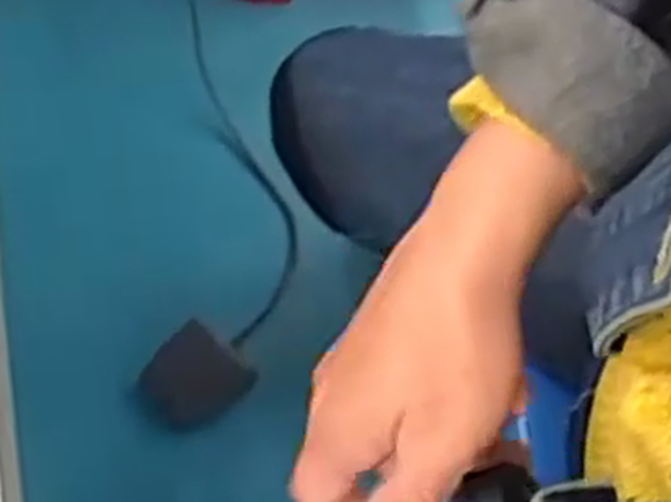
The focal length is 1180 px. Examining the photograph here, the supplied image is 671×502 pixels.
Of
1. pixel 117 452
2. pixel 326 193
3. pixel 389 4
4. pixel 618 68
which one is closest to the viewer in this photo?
pixel 618 68

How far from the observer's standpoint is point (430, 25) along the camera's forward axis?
1317 mm

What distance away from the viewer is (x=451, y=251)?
0.343m

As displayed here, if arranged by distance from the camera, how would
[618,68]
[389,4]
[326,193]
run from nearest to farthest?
[618,68]
[326,193]
[389,4]

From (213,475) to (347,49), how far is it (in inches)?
20.30

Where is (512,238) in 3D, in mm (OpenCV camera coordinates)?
(52, -4, 346)

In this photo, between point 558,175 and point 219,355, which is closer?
point 558,175

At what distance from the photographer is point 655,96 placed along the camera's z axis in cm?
35.1

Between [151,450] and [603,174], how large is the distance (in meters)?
0.796

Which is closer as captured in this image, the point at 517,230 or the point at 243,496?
the point at 517,230

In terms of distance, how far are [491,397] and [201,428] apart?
77.9 cm

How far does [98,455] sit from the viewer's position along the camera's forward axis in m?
1.074

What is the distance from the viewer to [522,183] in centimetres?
34.8

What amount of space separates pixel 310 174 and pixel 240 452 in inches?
16.98

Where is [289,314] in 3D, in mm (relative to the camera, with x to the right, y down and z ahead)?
(-44, 61, 1127)

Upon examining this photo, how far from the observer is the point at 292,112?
74.6cm

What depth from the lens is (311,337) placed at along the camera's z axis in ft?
3.695

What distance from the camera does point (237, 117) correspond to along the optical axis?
137.9 cm

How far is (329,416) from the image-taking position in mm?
369

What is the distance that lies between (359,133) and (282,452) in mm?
512

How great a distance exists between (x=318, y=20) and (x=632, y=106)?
955 millimetres

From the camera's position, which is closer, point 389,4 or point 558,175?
point 558,175

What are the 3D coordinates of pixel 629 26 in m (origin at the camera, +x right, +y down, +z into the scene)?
(0.086, -0.066, 0.346)
